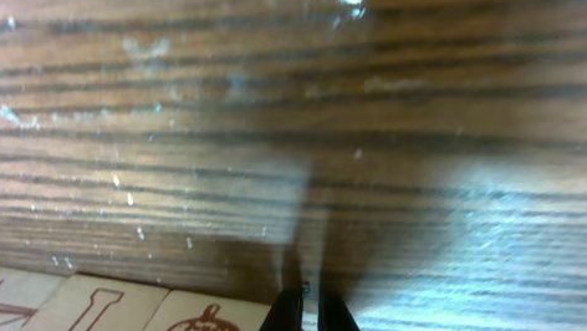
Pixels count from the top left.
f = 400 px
Could you figure out which of the surface at (20, 50) and the surface at (56, 249) is farther away? Reply in plain English.
Answer: For the surface at (20, 50) versus the surface at (56, 249), the deeper object is the surface at (56, 249).
The surface at (565, 195) is how far from the camera? Reply in plain English.
Answer: Seen from the camera, the surface at (565, 195) lies at a depth of 67 mm.
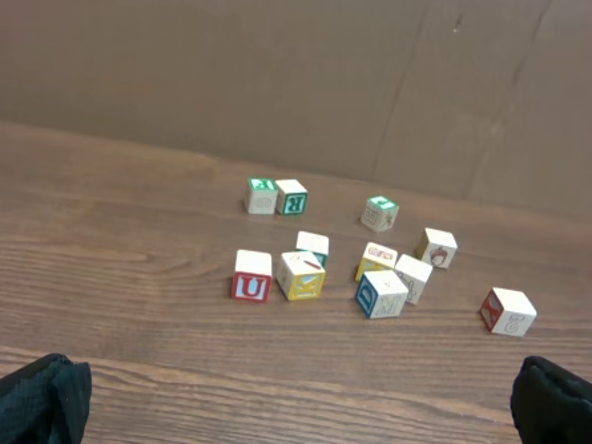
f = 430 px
Could you figure out which of the surface at (494, 170) and the surface at (162, 338) is farther away? Reply in plain English.
Answer: For the surface at (494, 170) versus the surface at (162, 338), the deeper object is the surface at (494, 170).
The surface at (12, 121) is how far from the camera? Reply in plain English.
Answer: Seen from the camera, the surface at (12, 121) lies at a depth of 605 mm.
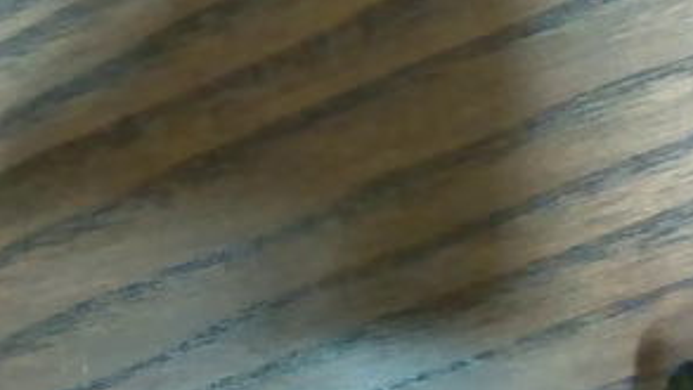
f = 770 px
The surface at (3, 17) is how far from the camera? Reply in plain English.
Answer: Seen from the camera, the surface at (3, 17) lies at a depth of 92 mm.
